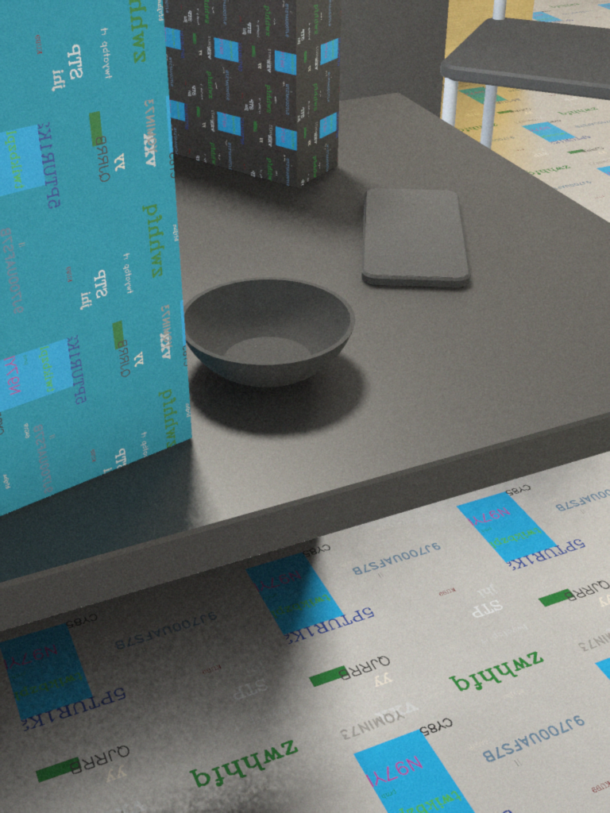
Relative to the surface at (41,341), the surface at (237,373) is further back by 10.2 cm.
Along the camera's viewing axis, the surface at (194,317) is 65.8 cm out.
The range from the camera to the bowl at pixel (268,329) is 68.3 cm.
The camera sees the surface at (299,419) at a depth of 61.2 cm.
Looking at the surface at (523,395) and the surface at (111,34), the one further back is the surface at (523,395).
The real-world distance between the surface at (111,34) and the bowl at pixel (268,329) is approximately 25.7 cm.
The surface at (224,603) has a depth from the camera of 155.0 cm.
